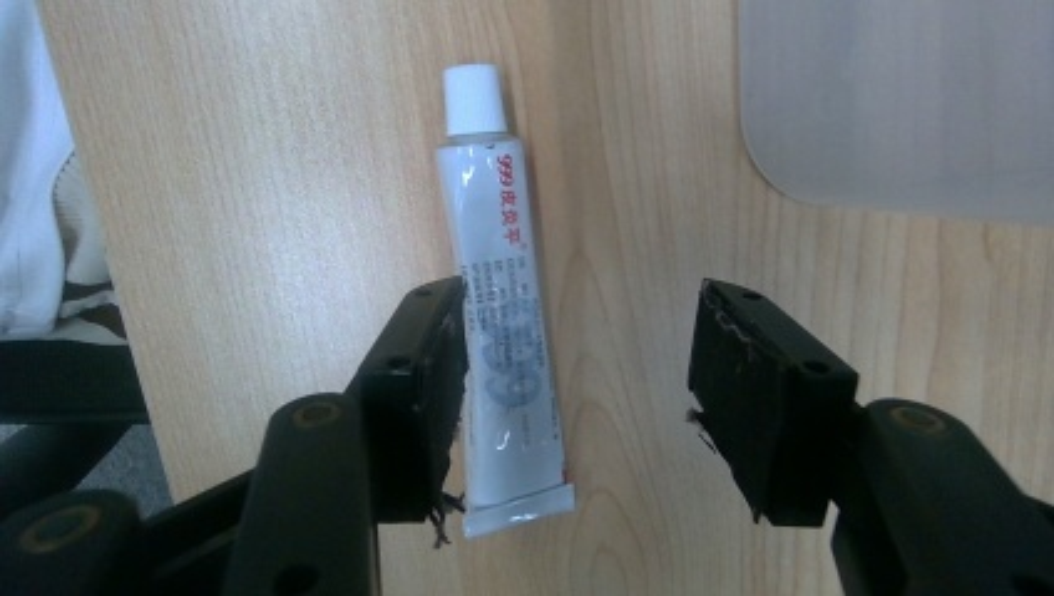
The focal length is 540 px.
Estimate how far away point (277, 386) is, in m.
0.16
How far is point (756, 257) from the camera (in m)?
0.16
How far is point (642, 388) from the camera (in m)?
0.17
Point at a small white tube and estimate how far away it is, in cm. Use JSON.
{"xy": [520, 490], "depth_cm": 15.8}
